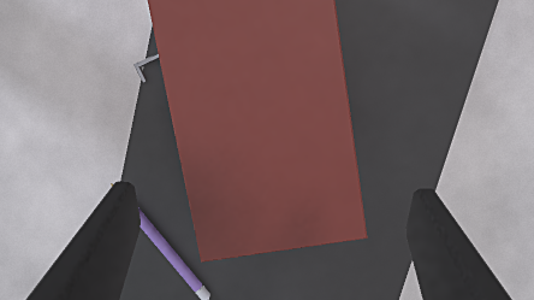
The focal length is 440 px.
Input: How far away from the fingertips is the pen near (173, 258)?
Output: ~0.222 meters
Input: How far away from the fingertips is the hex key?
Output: ~0.197 meters
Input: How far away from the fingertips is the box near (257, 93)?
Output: ~0.089 meters
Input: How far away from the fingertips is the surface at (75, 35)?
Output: ~0.227 meters
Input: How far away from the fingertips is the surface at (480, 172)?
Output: ~0.239 meters
